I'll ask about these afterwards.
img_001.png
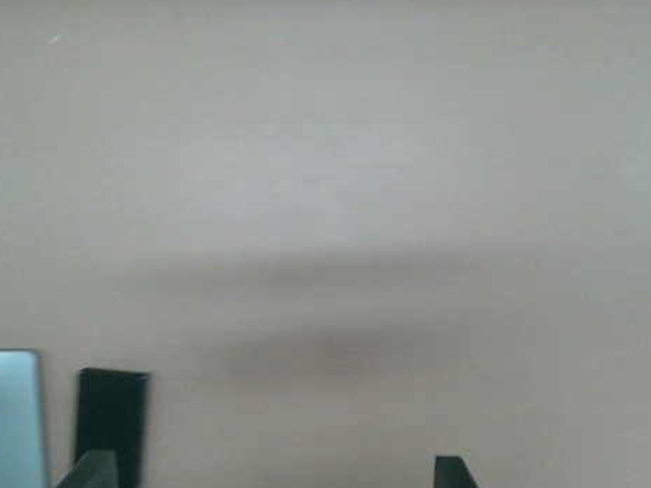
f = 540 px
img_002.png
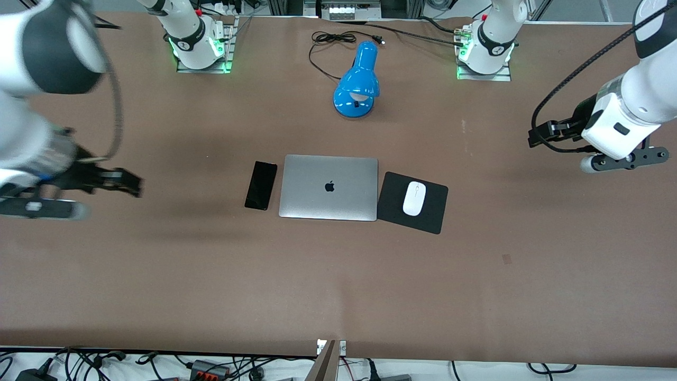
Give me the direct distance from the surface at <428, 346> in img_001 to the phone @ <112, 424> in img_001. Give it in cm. 33.5
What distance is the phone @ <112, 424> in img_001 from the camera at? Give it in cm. 53.8
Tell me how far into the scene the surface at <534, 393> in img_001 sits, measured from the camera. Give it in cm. 56.2
